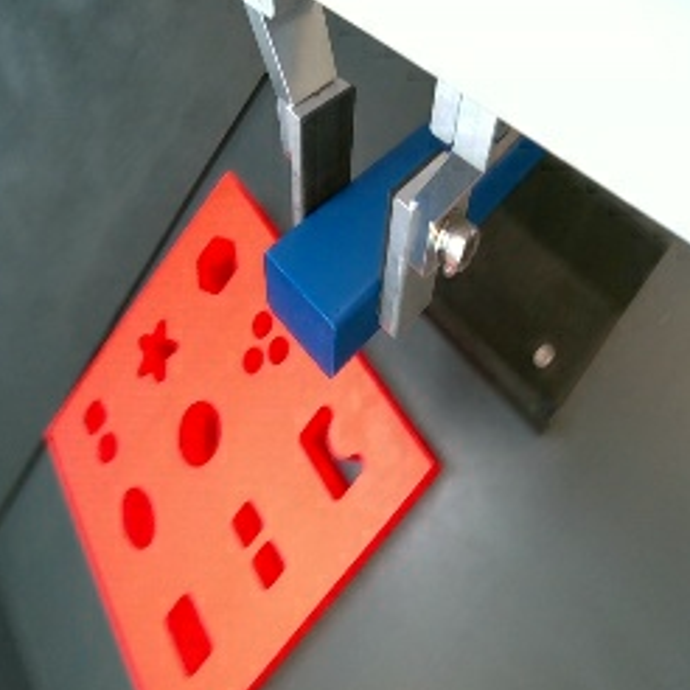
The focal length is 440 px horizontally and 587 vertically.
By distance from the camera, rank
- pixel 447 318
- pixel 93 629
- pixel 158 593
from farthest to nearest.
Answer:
1. pixel 93 629
2. pixel 158 593
3. pixel 447 318

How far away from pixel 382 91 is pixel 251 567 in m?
0.295

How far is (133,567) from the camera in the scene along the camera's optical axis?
0.313 meters

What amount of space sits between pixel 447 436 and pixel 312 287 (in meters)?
0.195

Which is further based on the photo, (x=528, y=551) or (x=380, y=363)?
(x=380, y=363)

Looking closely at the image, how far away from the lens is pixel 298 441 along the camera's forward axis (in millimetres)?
287

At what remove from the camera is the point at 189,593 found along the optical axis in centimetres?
29.5

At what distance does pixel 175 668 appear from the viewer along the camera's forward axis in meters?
0.289

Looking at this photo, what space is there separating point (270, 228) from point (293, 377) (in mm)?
92

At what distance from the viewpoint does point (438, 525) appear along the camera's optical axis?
29.7 centimetres

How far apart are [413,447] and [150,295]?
0.229 meters

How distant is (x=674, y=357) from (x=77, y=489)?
428 millimetres

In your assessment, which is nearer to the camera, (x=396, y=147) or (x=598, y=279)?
(x=396, y=147)

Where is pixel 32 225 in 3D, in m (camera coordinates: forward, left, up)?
(0.376, 0.276, 0.079)

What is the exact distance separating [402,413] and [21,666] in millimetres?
392

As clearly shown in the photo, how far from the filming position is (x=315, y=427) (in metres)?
0.298

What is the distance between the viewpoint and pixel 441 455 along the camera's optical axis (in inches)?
11.99

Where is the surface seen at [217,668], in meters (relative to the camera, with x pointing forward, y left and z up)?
(0.279, 0.083, -0.159)

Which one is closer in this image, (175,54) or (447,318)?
(447,318)

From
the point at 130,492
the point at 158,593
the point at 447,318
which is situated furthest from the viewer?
the point at 130,492

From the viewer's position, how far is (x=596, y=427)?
0.908 feet

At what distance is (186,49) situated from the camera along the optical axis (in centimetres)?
37.8

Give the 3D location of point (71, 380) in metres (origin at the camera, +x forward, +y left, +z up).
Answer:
(0.418, 0.268, -0.026)
